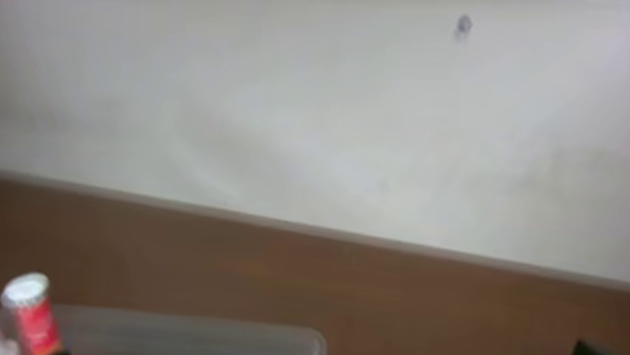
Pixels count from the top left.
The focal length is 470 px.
- Looking at this photo, what's the depth of the spot at (303, 112) (inches)? Leave out the unit.
= 27.7
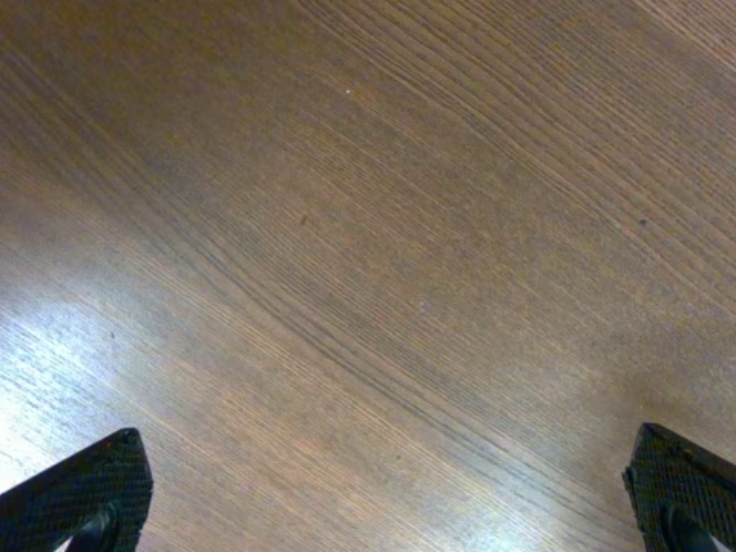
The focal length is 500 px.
- Looking at this photo, what's the depth of the spot at (220, 336) (inches)? Leave out the unit.
= 12.9
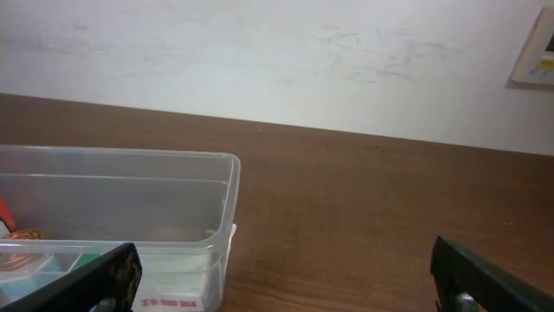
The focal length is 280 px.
- Looking at this photo, what's the depth of the spot at (280, 109) (inches)? Leave out the unit.
= 24.3
